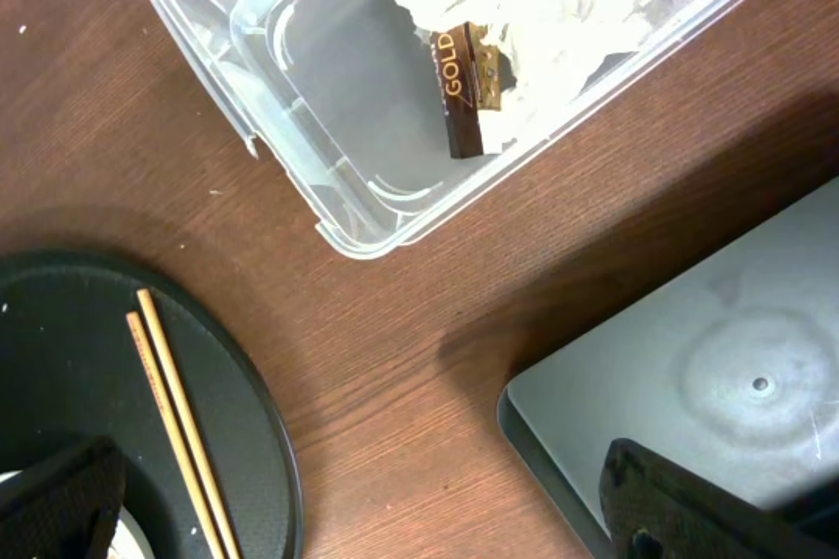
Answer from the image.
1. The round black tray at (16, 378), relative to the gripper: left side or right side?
That's left.
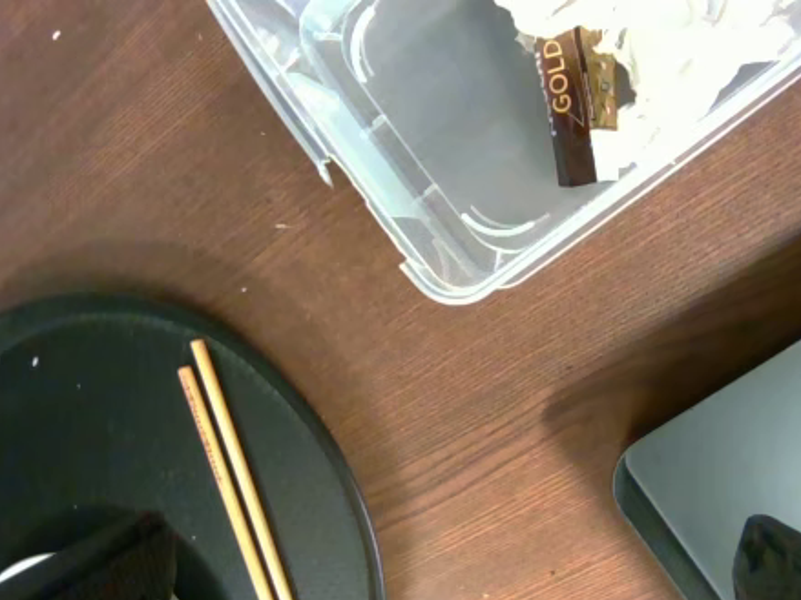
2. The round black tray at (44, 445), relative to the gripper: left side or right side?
That's left.
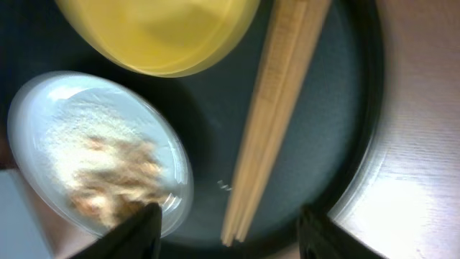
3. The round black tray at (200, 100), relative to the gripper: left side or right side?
That's left.
